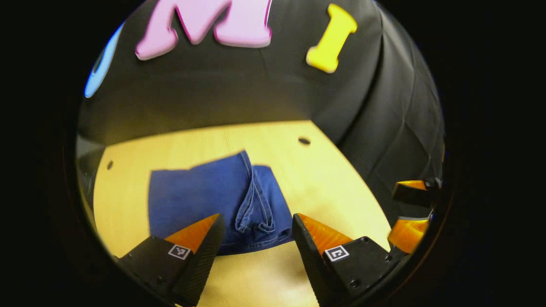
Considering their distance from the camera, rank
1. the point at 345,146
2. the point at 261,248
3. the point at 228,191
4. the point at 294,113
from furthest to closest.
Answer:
the point at 345,146
the point at 294,113
the point at 228,191
the point at 261,248

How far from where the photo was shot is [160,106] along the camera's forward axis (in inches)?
12.48

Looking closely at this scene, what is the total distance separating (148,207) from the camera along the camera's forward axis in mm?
267

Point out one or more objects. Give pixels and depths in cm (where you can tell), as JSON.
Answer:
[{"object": "tabletop", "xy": [304, 141]}, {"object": "pale wooden table", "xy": [338, 190], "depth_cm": 42.9}, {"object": "blue jeans", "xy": [207, 197], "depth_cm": 33.7}]

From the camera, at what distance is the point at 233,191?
0.36m

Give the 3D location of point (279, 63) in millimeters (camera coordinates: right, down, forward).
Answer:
(24, -270, 347)

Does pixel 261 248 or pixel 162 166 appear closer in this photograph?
pixel 261 248

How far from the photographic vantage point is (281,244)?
28.1 centimetres

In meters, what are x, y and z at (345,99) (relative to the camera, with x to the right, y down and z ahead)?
(0.302, -0.245, 0.548)

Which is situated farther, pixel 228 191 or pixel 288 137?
pixel 288 137

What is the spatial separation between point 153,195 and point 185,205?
0.10 metres

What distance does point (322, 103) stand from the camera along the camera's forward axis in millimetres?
530

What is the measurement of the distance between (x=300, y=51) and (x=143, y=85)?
1.404 feet

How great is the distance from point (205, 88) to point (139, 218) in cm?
41.5

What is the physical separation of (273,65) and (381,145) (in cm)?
62.5

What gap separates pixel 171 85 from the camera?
0.938 feet

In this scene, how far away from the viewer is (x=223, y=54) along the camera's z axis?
0.28 metres

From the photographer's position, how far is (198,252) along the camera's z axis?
70 mm
